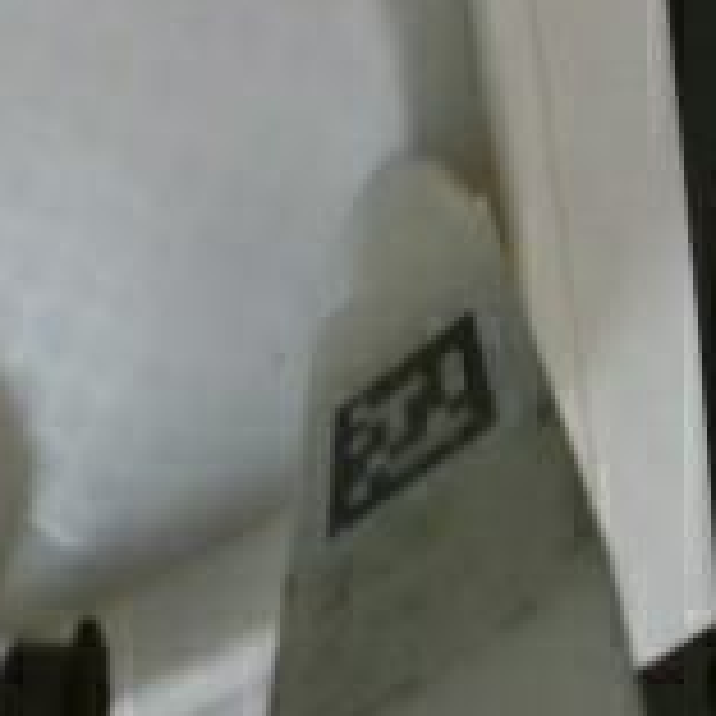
The z-distance from the camera to the spot at pixel (511,631) is 62 millimetres.
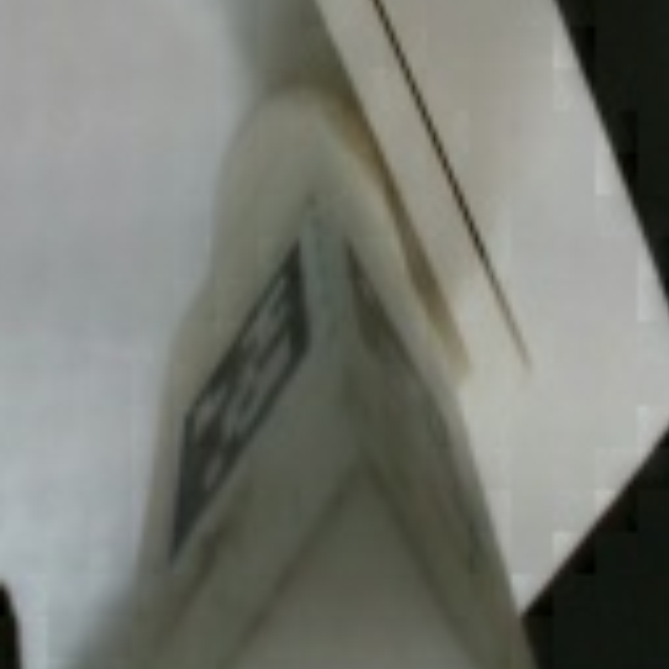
The z-distance from the camera to the spot at pixel (313,28) is 148 millimetres.
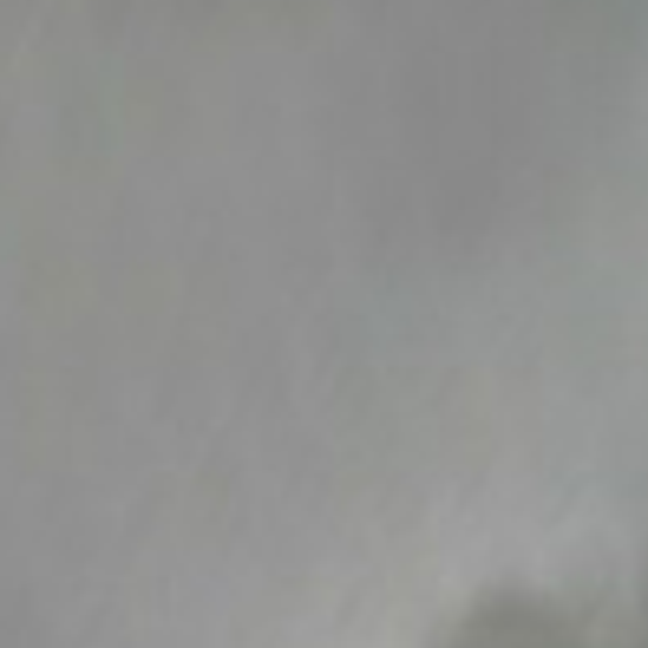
The z-distance from the camera to the spot at pixel (520,337) is 125 millimetres.
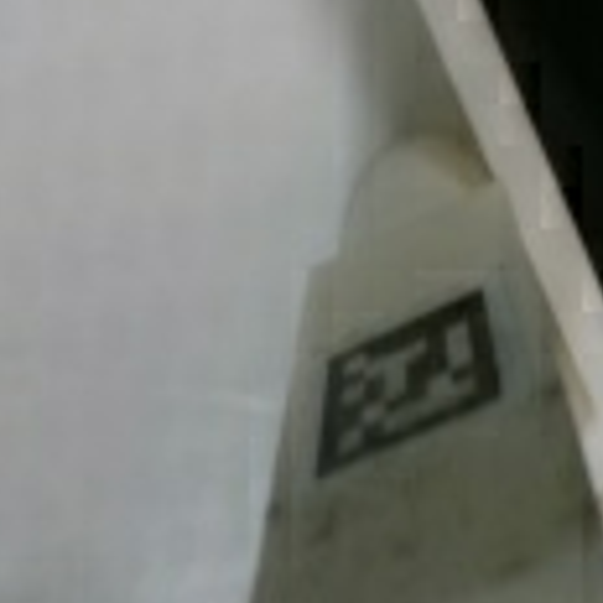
The z-distance from the camera to the spot at pixel (12,293) is 163 millimetres.
